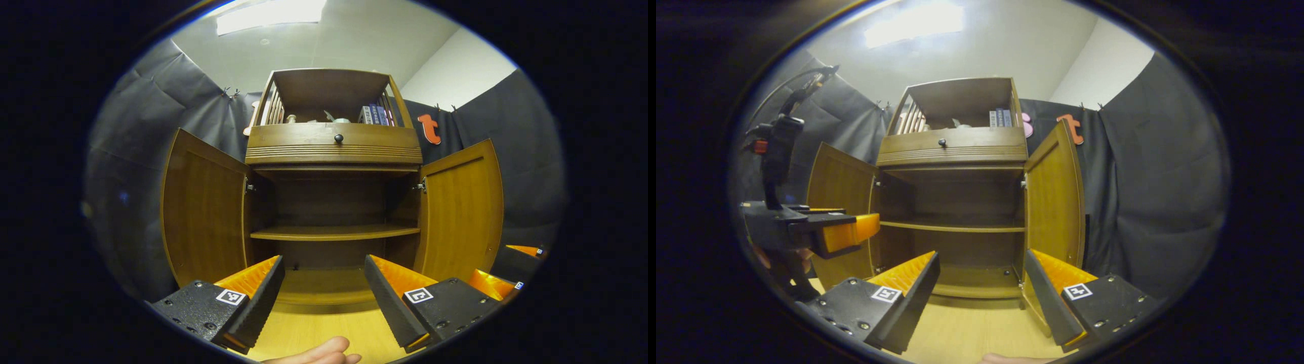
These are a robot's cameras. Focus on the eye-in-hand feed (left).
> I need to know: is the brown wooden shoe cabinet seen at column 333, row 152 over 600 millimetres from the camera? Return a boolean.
false
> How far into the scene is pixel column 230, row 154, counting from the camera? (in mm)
828 millimetres
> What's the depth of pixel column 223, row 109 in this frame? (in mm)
825 millimetres
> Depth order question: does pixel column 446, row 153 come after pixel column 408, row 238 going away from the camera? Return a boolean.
true
